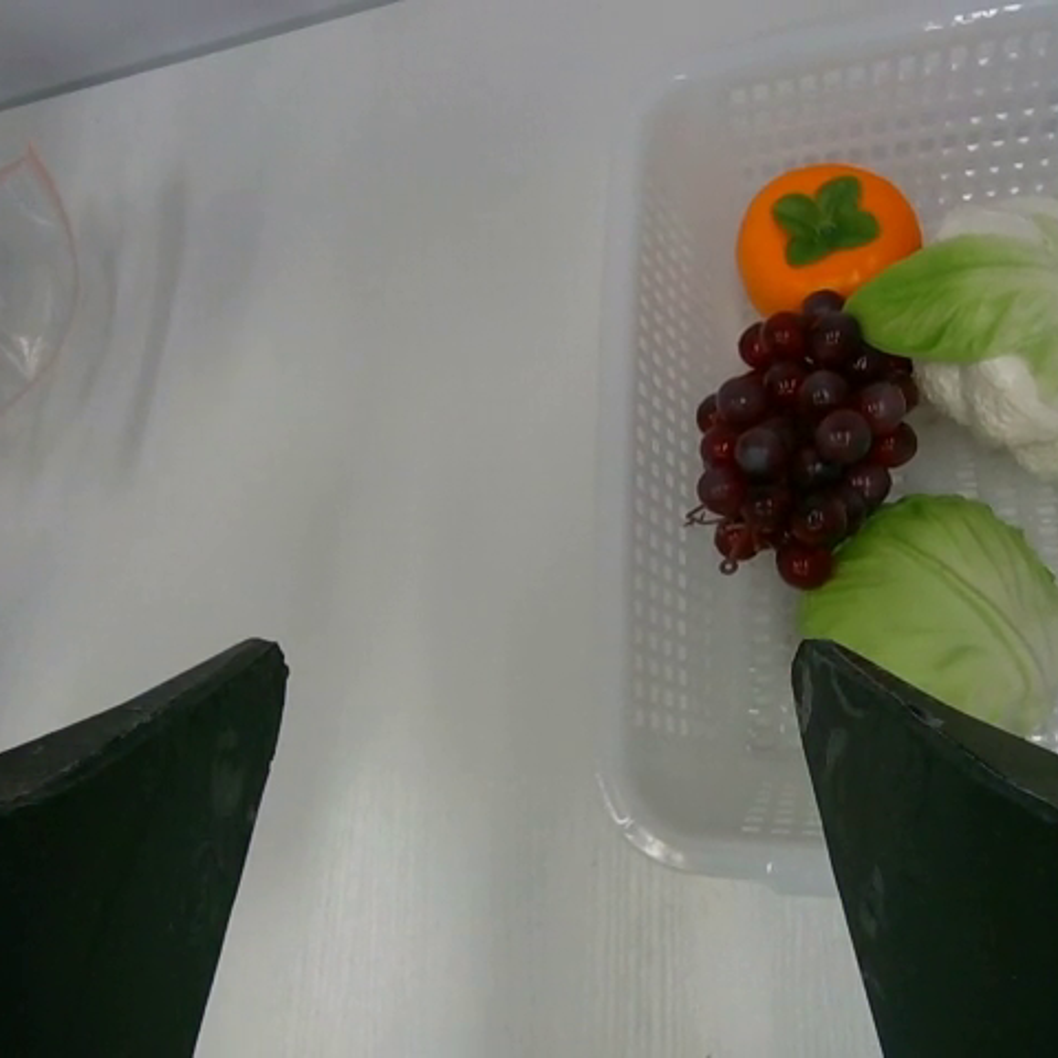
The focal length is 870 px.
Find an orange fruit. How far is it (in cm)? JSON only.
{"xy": [825, 225], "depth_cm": 38.4}
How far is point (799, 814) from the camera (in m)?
0.323
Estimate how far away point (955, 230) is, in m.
0.332
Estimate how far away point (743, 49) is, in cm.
37.9
